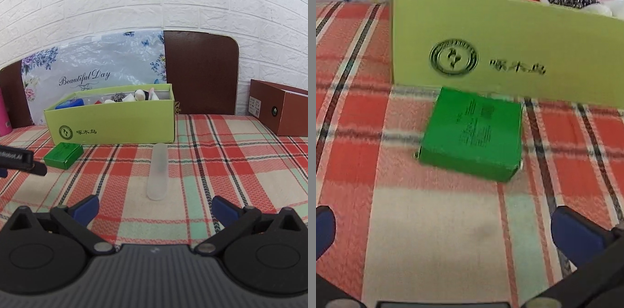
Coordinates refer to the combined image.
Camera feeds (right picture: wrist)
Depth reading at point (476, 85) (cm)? 26.9 cm
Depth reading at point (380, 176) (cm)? 21.0 cm
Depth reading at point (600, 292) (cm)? 7.1 cm
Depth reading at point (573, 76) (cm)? 26.7 cm
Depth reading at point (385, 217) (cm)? 19.2 cm
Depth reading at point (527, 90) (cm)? 27.7 cm
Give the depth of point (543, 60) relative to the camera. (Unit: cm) 25.2 cm
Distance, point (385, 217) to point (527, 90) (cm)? 15.7 cm
